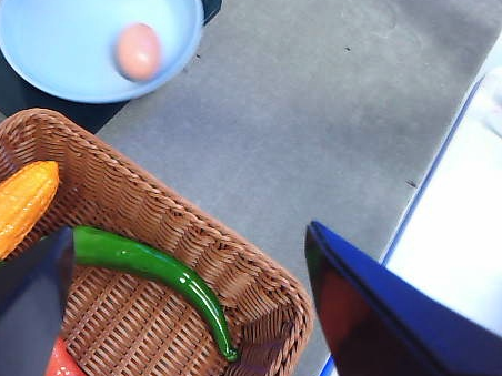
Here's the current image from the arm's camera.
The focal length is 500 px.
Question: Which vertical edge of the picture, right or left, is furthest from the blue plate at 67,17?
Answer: right

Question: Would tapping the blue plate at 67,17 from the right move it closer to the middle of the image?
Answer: no

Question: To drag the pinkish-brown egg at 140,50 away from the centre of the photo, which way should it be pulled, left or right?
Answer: left

